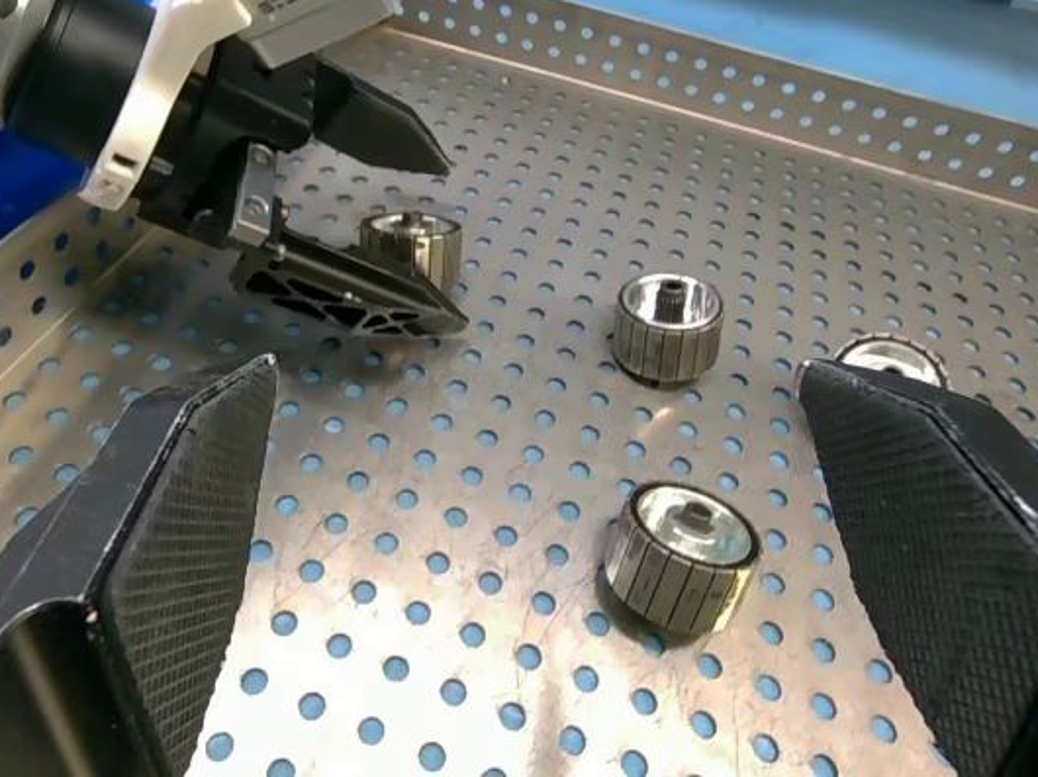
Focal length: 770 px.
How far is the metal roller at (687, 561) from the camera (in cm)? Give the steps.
Physical span ≈ 3.5 cm
Endpoints: (613, 532), (745, 585)
Span in the image = √((745 - 613)² + (585 - 532)²) = 142 px
Distance = focal length · physical span / span in the image = 770 · 3.5 / 142 = 19.0 cm
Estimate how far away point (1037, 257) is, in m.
0.357
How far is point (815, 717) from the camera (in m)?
0.194
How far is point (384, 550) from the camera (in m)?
0.213
